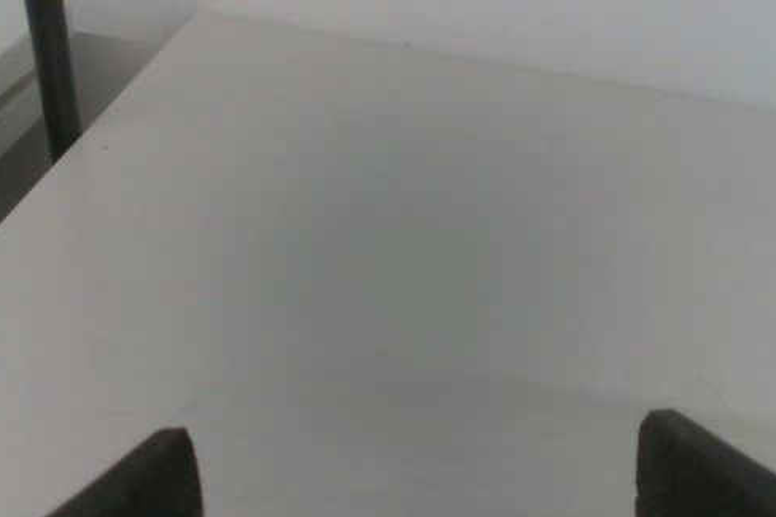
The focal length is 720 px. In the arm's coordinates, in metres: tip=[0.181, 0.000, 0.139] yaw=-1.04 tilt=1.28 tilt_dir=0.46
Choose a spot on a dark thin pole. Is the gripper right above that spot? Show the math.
Dark thin pole: pixel (48, 23)
Spot straight below the gripper: below the image
Offset right in the image ~ -0.175 m
Offset up in the image ~ 0.307 m
Image right, in the arm's axes = (cos(yaw), sin(yaw)) = (cos(-1.04), sin(-1.04)) = (0.506, -0.862)
Image up, in the arm's axes = (-sin(yaw), cos(yaw)) = (0.862, 0.506)
Move = offset right * image right + offset up * image up = -0.175 * (0.506, -0.862) + 0.307 * (0.862, 0.506) = (0.176, 0.306) m
New position = tip + move = (0.181, 0.000) + (0.176, 0.306) = (0.357, 0.306) m
Distance to move = sqrt(0.176**2 + 0.306**2) = 0.353 m
Lined up (within 0.02 m)? 0.353 >= 0.02, so no
